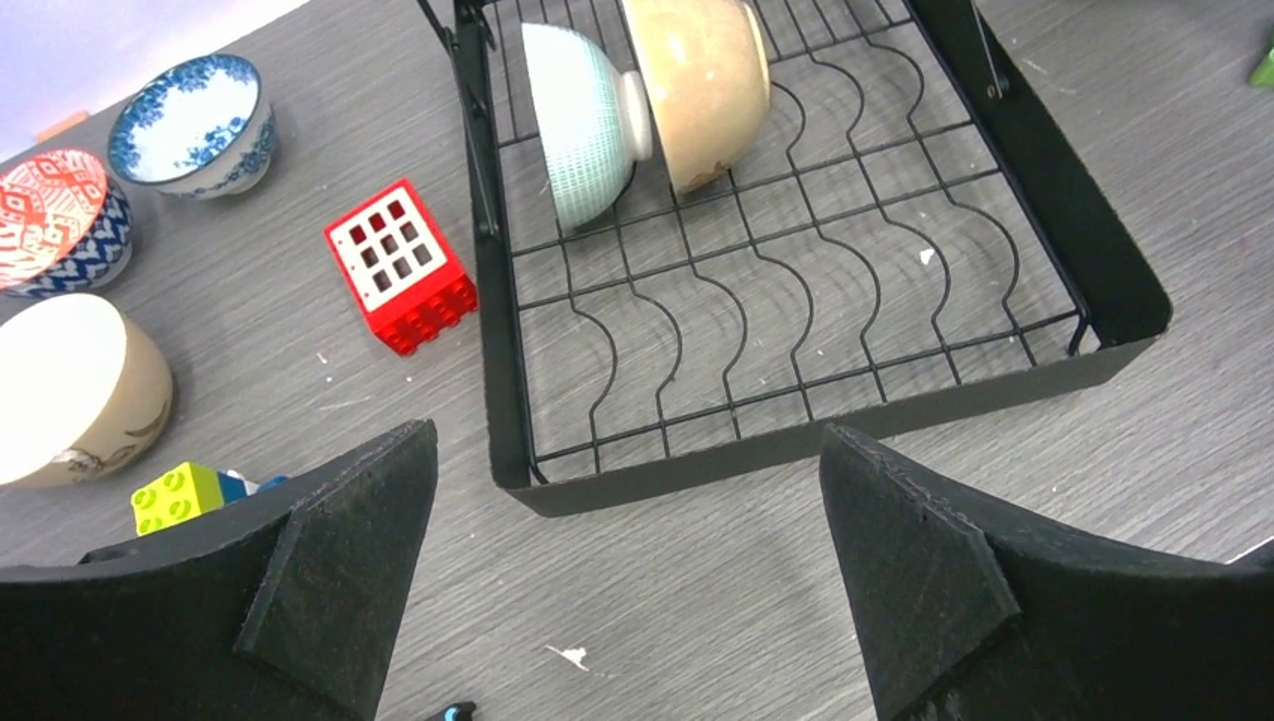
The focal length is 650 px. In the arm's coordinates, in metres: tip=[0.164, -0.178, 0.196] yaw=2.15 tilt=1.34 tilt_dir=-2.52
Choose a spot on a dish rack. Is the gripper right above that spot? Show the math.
Dish rack: at (896, 286)
Going straight down, the gripper lands at: (700, 571)
Offset right in the picture ≈ 0.113 m
Offset up in the picture ≈ 0.145 m
Picture right, in the arm's axes = (cos(yaw), sin(yaw)) = (cos(2.15), sin(2.15)) = (-0.547, 0.837)
Picture up, in the arm's axes = (-sin(yaw), cos(yaw)) = (-0.837, -0.547)
Move = offset right * picture right + offset up * picture up = 0.113 * (-0.547, 0.837) + 0.145 * (-0.837, -0.547) = (-0.183, 0.015) m
Target = tip + move = (0.164, -0.178) + (-0.183, 0.015) = (-0.019, -0.163) m
Length of the move = sqrt((-0.183)^2 + 0.015^2) = 0.184 m
Lined up (within 0.02 m)? 0.184 >= 0.02, so no
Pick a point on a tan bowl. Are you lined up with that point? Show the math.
Tan bowl: at (696, 36)
Going straight down, the gripper lands at: (700, 571)
Offset right in the picture ≈ 0.019 m
Offset up in the picture ≈ 0.226 m
Picture right, in the arm's axes = (cos(yaw), sin(yaw)) = (cos(2.15), sin(2.15)) = (-0.547, 0.837)
Picture up, in the arm's axes = (-sin(yaw), cos(yaw)) = (-0.837, -0.547)
Move = offset right * picture right + offset up * picture up = 0.019 * (-0.547, 0.837) + 0.226 * (-0.837, -0.547) = (-0.200, -0.108) m
Target = tip + move = (0.164, -0.178) + (-0.200, -0.108) = (-0.036, -0.286) m
Length of the move = sqrt((-0.200)^2 + (-0.108)^2) = 0.227 m
Lined up (within 0.02 m)? 0.227 >= 0.02, so no
